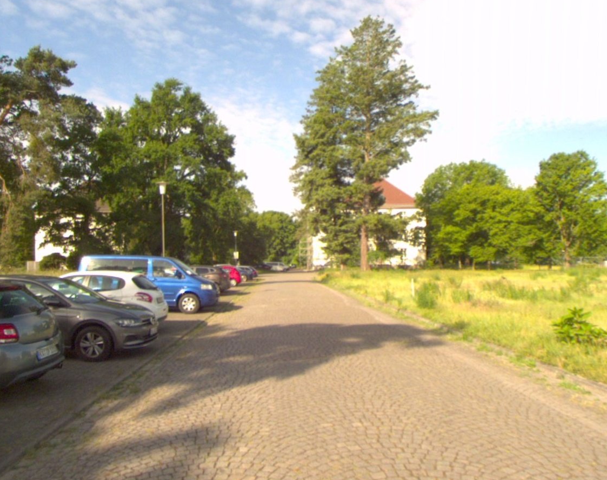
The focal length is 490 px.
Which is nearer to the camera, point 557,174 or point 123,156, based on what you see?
point 557,174

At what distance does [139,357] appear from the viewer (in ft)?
29.8

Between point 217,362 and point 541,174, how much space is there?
49.6 m

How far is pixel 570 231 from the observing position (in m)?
47.9

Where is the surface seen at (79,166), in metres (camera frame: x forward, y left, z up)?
(55.12, 25.38, 8.23)

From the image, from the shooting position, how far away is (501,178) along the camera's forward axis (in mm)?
77697

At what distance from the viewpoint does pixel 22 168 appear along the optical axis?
41042 millimetres

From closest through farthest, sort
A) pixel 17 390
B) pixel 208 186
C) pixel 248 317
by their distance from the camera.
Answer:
pixel 17 390
pixel 248 317
pixel 208 186

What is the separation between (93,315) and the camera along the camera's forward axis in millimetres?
8060

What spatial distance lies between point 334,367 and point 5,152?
4221 centimetres

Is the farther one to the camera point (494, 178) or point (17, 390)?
point (494, 178)

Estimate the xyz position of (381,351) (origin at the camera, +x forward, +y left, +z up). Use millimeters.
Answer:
(9291, -1460, -2121)

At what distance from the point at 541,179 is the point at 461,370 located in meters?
43.5

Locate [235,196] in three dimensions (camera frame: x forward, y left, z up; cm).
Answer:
(6629, 920, 573)

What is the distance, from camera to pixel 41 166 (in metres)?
41.3

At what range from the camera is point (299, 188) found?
57.4 metres

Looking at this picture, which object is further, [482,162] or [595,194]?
[482,162]

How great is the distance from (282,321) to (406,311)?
13.4 feet

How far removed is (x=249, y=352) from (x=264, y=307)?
31.5 feet

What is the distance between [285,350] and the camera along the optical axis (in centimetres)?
938

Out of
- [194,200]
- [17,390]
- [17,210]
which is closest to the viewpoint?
[17,390]

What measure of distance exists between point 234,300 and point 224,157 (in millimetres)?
51150

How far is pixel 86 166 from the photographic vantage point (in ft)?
188
